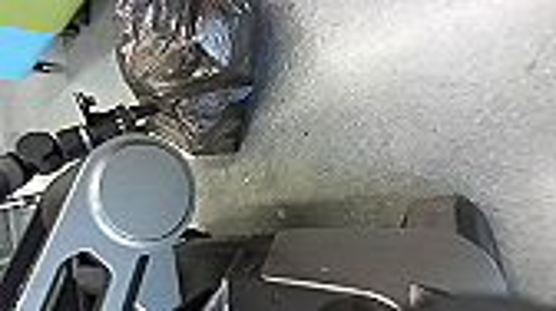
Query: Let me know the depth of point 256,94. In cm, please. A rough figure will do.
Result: Close to 62 cm.
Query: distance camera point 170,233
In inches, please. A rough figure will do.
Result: 13 in from the camera.
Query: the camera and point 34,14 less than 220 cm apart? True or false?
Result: True.
